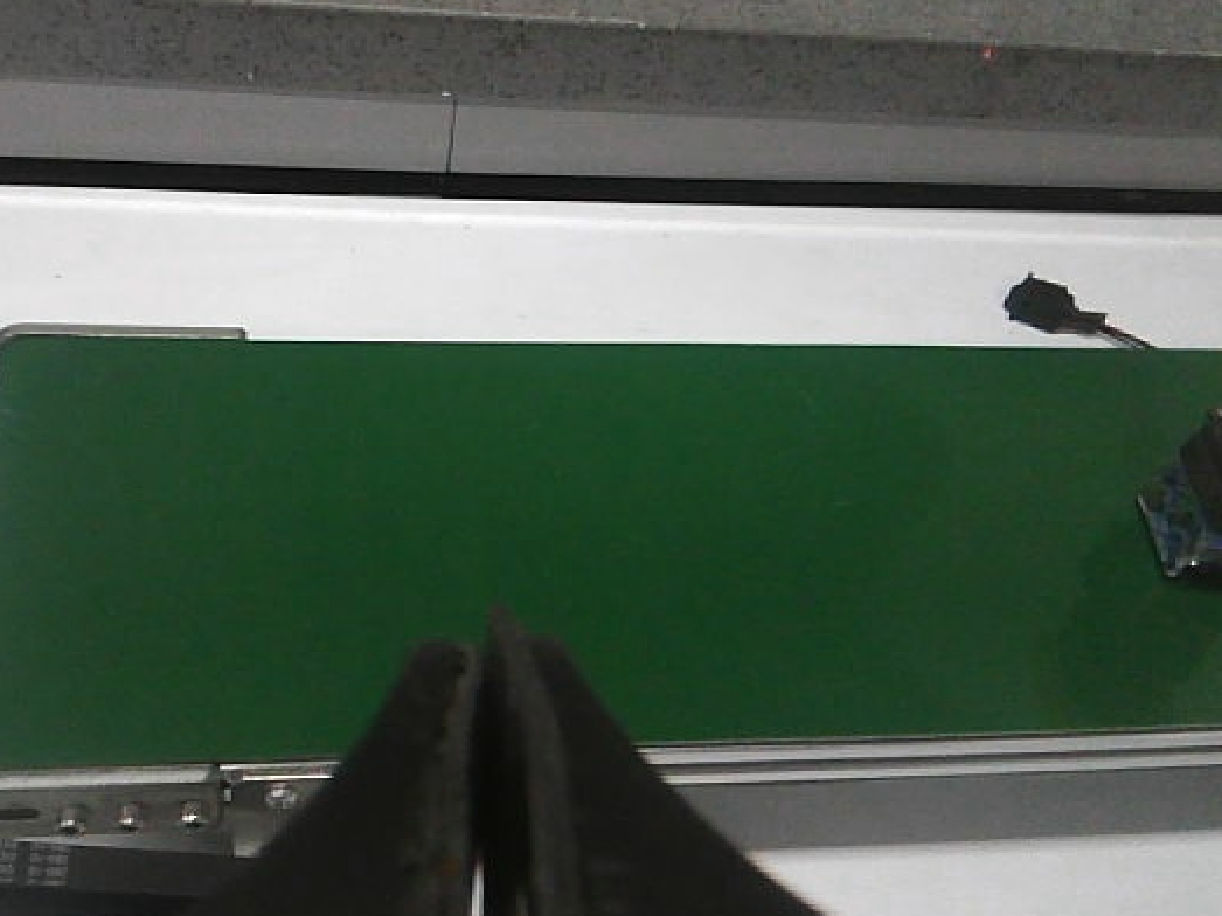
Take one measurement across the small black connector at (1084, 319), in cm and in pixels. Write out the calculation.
Real size ≈ 6.7 cm
Opposite edges: (1009, 293), (1147, 342)
Size in the image = √((1147 − 1009)² + (342 − 293)²) = 146 px
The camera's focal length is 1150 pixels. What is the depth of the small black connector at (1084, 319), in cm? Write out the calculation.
Distance from the camera = focal length × real size / size in the image = 1150 × 6.7 / 146 = 52.8 cm
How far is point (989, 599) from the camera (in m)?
0.34
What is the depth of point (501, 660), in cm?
10.7
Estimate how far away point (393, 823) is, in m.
0.08
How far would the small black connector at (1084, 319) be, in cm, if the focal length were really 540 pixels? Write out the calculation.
Distance from the camera = focal length × real size / size in the image = 540 × 6.7 / 146 = 24.8 cm
